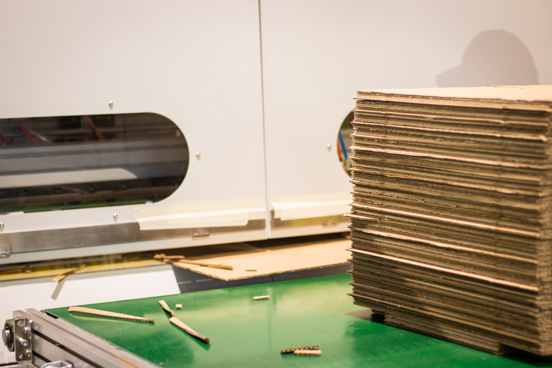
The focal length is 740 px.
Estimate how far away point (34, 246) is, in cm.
118.4
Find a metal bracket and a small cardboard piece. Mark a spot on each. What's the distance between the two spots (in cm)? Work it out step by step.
Metal bracket: at (23, 339), depth ≈ 101.8 cm
Small cardboard piece: at (108, 313), depth ≈ 104.3 cm
Difference across the image ≈ 11.6 cm
Depth difference = 104.3 − 101.8 = 2.5 cm
Straight-line distance = √(difference across the image² + depth difference²) = √(11.6² + 2.5²) = 11.9 cm
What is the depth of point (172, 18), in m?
1.23
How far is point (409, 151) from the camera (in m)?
0.94
